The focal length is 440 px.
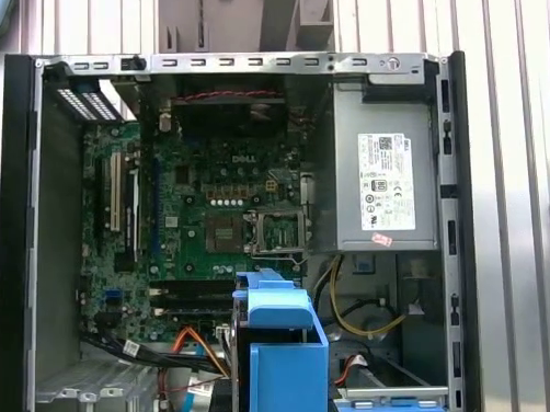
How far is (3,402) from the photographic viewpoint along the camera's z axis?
29.2 centimetres

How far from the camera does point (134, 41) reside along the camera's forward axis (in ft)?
1.708

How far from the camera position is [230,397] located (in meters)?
0.139

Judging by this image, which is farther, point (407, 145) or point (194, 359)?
point (194, 359)

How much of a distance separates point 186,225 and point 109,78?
0.597 ft

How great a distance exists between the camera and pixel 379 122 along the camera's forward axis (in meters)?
0.361

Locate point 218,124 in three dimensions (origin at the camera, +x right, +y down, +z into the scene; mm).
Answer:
(-52, -75, 404)

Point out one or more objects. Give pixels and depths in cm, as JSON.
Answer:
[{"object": "disk", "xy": [281, 381], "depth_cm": 11.1}, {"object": "drive cage", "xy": [388, 386], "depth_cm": 35.9}]

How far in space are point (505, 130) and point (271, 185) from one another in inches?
11.52

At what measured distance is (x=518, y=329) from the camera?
1.672 feet

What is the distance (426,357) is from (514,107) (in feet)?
1.099

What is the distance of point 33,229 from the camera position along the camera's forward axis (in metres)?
0.316

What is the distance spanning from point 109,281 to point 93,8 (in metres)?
0.330

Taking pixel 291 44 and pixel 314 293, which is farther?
pixel 291 44

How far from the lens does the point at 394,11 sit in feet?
1.810

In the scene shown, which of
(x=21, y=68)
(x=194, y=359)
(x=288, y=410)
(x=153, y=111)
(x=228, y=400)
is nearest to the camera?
(x=288, y=410)

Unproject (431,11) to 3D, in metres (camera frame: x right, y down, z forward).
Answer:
(0.189, -0.236, 0.556)

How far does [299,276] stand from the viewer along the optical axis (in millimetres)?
479
